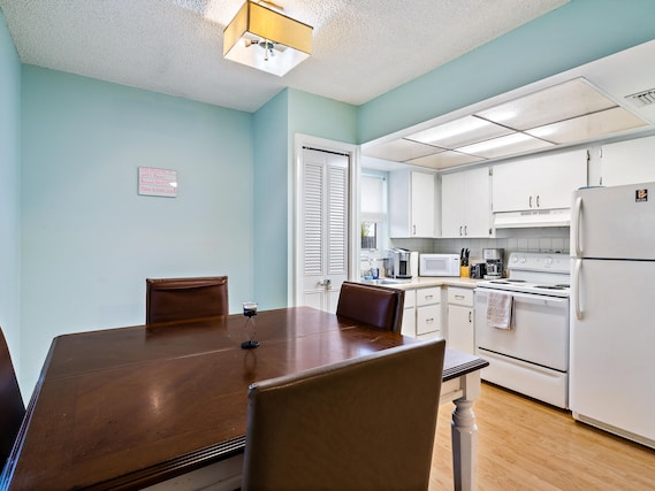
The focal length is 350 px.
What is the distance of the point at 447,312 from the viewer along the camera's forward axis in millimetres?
3419

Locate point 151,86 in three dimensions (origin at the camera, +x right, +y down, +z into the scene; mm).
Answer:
(-1430, -1295, 2896)

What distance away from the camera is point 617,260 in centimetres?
211

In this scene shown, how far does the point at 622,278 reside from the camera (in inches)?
82.0

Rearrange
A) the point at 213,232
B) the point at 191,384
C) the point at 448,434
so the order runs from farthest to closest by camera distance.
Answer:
the point at 213,232 > the point at 448,434 > the point at 191,384

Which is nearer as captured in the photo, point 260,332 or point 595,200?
point 260,332

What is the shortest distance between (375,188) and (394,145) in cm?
118

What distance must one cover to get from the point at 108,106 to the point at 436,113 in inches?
99.9

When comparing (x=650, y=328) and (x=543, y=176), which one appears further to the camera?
(x=543, y=176)

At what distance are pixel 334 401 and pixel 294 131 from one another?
8.37 feet

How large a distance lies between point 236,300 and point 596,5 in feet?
10.7

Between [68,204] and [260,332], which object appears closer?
[260,332]

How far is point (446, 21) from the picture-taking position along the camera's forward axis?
6.38ft

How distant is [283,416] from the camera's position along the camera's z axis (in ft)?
2.01

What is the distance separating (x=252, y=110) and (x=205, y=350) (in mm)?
2649

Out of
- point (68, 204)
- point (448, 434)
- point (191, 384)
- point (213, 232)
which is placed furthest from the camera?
point (213, 232)

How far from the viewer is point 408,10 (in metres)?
1.87

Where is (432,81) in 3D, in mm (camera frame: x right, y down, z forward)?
(773, -1207, 2522)

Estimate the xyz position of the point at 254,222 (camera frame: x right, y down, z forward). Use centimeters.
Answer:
(-70, -23, 344)

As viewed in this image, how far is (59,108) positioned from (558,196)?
4.06m

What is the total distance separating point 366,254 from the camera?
4.07 m

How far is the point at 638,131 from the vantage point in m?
2.54

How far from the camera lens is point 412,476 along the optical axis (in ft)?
2.84
